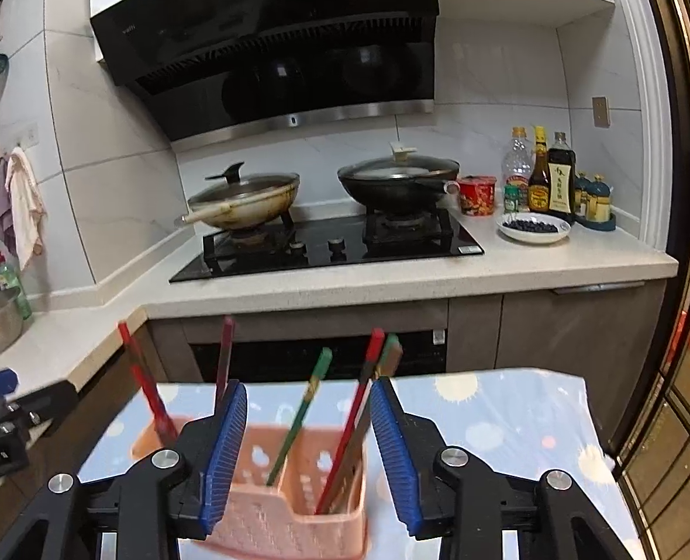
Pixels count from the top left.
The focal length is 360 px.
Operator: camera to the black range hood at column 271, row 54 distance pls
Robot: 87.3 cm.
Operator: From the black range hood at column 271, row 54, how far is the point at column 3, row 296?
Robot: 102.2 cm.
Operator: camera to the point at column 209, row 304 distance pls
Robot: 73.1 cm.
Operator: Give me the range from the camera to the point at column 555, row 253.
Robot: 73.1 cm.
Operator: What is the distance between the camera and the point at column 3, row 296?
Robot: 66.1 cm.
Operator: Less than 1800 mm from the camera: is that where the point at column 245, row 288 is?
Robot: Yes.
